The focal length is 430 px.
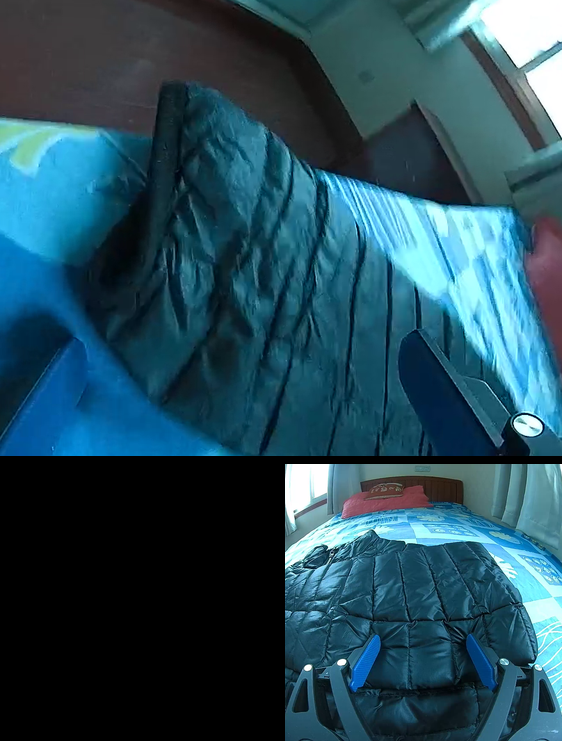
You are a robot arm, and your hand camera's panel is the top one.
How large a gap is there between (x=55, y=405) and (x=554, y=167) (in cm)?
185.4

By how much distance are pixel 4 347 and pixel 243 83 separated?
5.416 feet

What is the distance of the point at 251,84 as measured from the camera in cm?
167.6

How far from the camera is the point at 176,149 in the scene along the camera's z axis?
0.472 feet

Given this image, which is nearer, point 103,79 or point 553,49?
point 103,79

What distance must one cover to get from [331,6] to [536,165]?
1.325 metres

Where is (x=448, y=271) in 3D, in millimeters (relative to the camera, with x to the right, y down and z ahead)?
(175, 45, 421)

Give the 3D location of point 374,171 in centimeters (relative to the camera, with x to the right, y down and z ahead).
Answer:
(38.5, -23.3, 171.8)

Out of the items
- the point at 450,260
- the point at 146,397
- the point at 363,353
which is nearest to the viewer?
the point at 146,397

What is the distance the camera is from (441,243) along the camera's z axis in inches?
17.74

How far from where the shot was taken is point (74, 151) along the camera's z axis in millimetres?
130

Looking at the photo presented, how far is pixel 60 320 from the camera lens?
10.5 cm

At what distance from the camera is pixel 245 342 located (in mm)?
137

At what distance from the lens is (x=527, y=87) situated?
1.712 m

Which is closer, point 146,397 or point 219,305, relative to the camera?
point 146,397

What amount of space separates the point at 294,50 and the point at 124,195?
225.5 centimetres

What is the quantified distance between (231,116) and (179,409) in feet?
0.375

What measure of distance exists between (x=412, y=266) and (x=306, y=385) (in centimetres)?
19.4

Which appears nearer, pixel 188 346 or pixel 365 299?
pixel 188 346

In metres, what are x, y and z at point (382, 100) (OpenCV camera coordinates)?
(0.502, -0.621, 1.988)

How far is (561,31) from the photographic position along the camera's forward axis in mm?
1597

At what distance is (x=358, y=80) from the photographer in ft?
6.735

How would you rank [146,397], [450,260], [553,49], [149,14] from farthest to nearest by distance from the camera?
1. [553,49]
2. [149,14]
3. [450,260]
4. [146,397]
